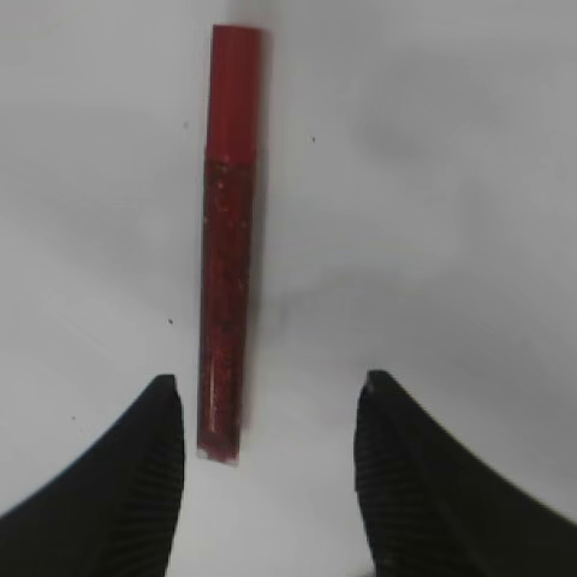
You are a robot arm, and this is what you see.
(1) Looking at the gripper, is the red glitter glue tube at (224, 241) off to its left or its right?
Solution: left
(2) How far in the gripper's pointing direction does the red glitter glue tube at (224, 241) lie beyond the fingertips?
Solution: 51 millimeters
